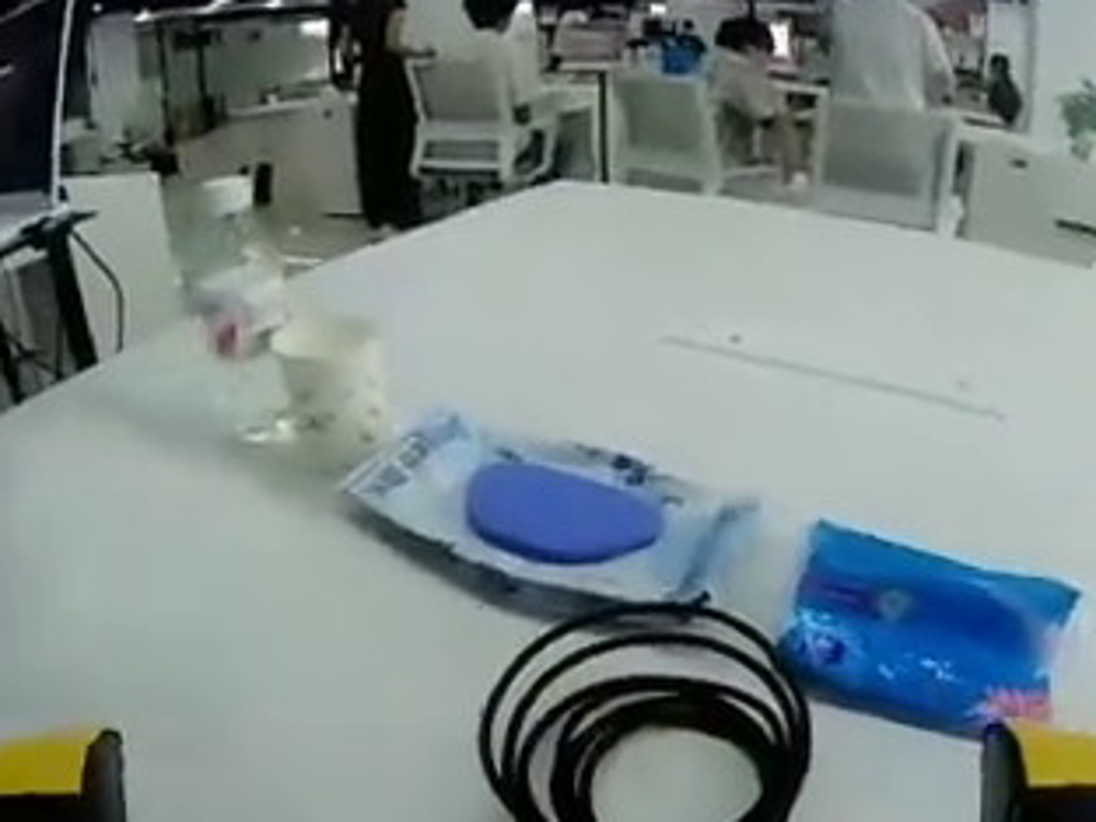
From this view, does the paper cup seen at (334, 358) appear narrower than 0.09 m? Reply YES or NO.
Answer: YES
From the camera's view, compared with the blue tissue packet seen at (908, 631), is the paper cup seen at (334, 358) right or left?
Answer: left
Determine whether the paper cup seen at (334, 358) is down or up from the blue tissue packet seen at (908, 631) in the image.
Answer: up
